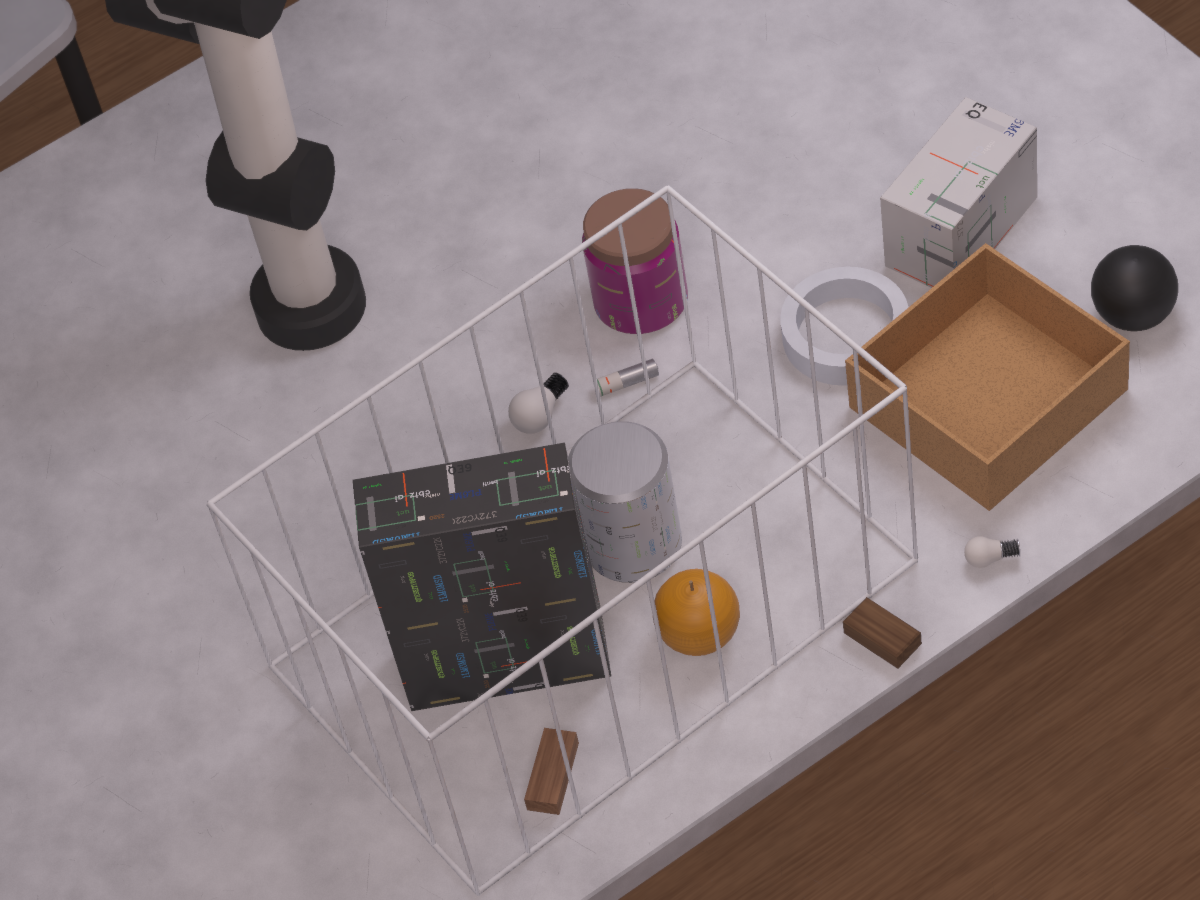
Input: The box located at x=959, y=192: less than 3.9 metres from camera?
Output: yep
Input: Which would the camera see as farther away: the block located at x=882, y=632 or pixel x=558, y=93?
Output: pixel x=558, y=93
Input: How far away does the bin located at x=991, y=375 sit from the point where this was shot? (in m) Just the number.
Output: 2.35
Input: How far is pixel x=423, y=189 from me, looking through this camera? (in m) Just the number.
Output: 2.54
